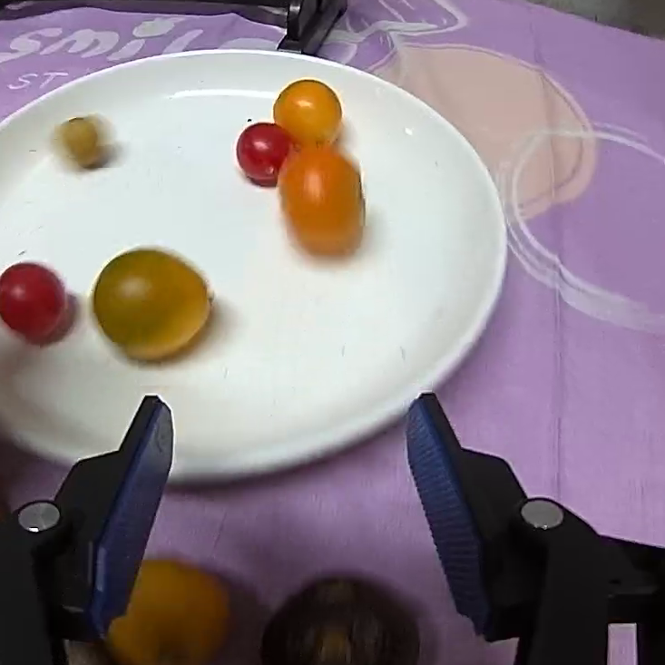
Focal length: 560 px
[request] Under the convention that brightness falls off with distance from the lens in a depth image, which object shows up more dimly, the yellow-green tomato at (151, 301) or the blurred small yellow-brown fruit at (80, 140)?
[reply] the blurred small yellow-brown fruit
[request] If a lamp at the camera lit two equally pale objects, which would get less light, the blurred small yellow-brown fruit at (80, 140) or the yellow-green tomato at (151, 301)?
[reply] the blurred small yellow-brown fruit
[request] After img = np.fliplr(img), which side of the blurred orange mandarin at (320, 200) is the yellow-green tomato at (151, 301) on, left or right?
[reply] right
[request] If objects in the photo were listed from top to bottom, which of the blurred small yellow-brown fruit at (80, 140) or the yellow-green tomato at (151, 301) would come later?
[reply] the yellow-green tomato
